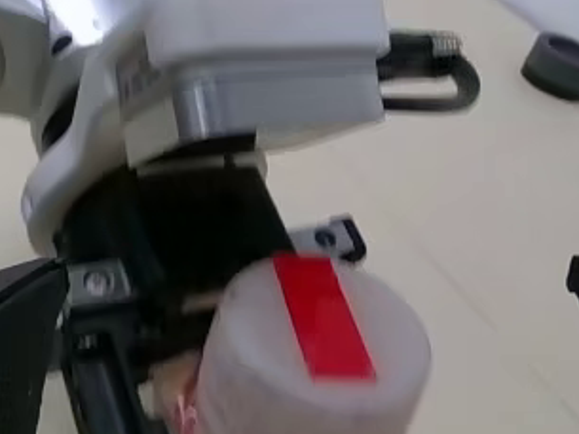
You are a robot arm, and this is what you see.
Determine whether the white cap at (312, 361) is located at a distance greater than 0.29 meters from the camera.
no
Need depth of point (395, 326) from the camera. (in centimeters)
approximately 13 centimeters
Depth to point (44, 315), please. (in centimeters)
approximately 9 centimeters
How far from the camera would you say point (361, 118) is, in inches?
approximately 5 inches
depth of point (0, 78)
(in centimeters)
approximately 22 centimeters
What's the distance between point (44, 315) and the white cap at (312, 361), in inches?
approximately 2 inches
